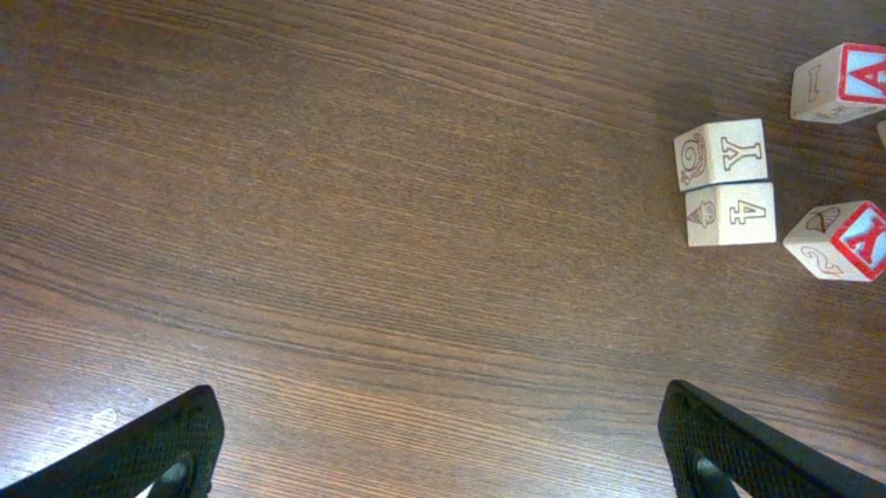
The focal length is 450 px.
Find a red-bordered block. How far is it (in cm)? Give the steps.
Pixel: (863, 67)
Edge pixels: (861, 101), (865, 45)
Size in pixels = √((865 - 861)² + (101 - 45)²) = 56 px
Actual size ≈ 2.8 cm
Distance from the camera = focal length · actual size / size in pixels = 450 · 2.8 / 56 = 22.5 cm
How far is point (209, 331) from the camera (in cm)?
24.7
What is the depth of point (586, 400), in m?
0.249
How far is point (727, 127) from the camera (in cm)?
22.3
